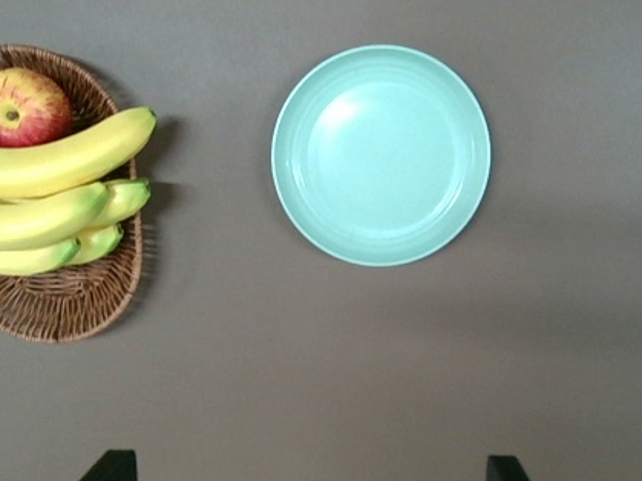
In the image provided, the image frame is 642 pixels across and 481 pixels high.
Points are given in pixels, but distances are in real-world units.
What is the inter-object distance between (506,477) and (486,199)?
17.93 inches

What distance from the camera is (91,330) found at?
1.931 ft

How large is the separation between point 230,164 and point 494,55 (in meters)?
0.264

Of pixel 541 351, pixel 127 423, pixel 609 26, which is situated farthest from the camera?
pixel 127 423

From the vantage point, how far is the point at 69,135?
54.9 centimetres

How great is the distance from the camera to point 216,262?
0.598 meters

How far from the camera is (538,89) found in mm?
539

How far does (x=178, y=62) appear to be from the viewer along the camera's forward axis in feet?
1.849

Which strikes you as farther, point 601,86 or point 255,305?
point 255,305

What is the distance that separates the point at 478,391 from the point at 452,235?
6.86 inches

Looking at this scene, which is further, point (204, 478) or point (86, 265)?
point (204, 478)

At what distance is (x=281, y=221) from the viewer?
0.584 metres

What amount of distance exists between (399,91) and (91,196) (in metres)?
0.285

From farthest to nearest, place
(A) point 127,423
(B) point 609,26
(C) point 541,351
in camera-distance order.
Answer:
(A) point 127,423
(C) point 541,351
(B) point 609,26

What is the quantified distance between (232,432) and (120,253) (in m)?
0.223

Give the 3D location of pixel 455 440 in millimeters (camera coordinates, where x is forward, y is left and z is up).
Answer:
(612, -142, -212)

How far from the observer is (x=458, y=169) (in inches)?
21.70

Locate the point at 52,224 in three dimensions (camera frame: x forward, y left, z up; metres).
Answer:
(0.499, 0.220, 0.013)

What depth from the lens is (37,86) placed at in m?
0.513

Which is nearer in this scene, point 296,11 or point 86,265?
point 296,11

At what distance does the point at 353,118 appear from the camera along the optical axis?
0.555 m

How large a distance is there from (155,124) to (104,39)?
0.108 meters

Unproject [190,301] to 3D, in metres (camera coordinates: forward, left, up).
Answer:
(0.609, 0.132, -0.062)
